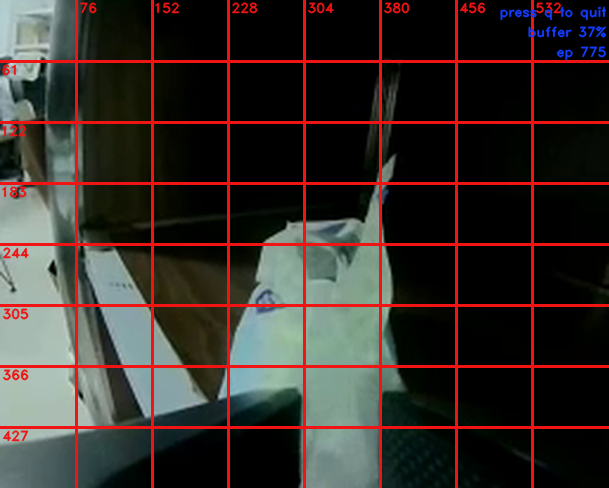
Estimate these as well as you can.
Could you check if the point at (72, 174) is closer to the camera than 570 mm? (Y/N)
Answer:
Y
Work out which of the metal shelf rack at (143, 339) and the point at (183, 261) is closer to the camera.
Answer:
The metal shelf rack at (143, 339)
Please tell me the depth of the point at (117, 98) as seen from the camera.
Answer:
298 mm
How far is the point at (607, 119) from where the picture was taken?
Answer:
264 mm
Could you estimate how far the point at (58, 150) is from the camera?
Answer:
284 mm
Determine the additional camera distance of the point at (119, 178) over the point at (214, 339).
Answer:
134 mm
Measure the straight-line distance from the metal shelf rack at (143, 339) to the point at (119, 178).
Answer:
197 mm
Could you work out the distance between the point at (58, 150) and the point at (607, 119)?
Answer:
518 mm
